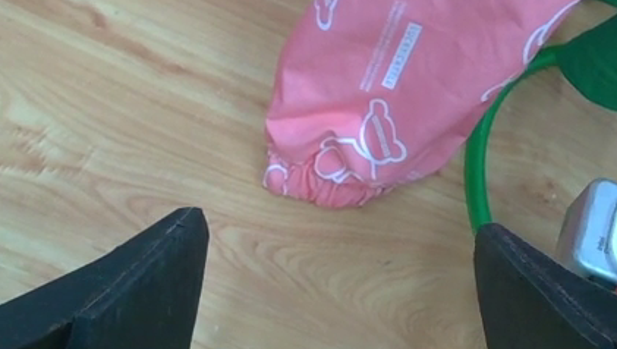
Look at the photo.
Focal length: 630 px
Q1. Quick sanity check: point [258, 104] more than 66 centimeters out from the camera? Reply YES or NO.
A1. NO

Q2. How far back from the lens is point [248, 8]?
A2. about 40.1 centimeters

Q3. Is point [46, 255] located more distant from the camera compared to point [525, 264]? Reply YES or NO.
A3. YES

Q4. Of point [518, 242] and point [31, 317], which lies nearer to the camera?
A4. point [31, 317]

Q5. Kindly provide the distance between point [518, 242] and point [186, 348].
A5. about 7.3 centimeters

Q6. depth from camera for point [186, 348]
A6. about 13.8 centimeters

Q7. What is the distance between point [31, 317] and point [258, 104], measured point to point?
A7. about 30.4 centimeters

